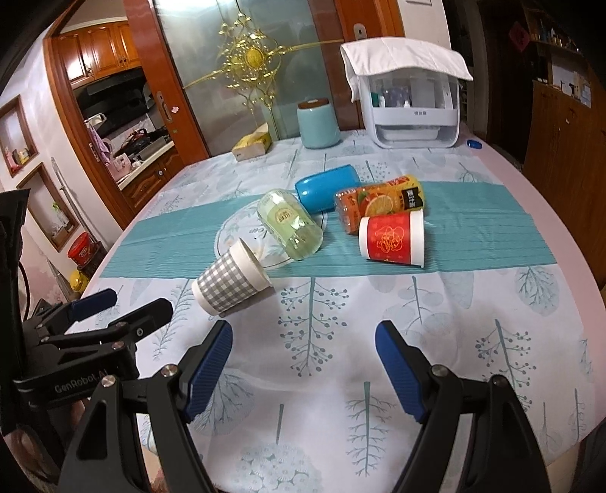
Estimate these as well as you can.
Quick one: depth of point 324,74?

58.3 cm

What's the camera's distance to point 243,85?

61.7 cm

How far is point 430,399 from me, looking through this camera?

6.2 cm

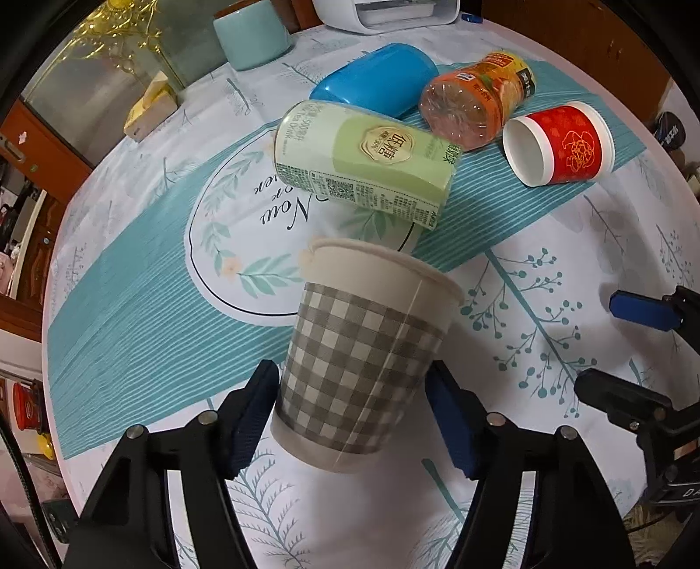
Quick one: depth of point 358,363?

8.8 cm

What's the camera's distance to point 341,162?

13.0 cm

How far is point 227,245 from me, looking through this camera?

18.9 cm

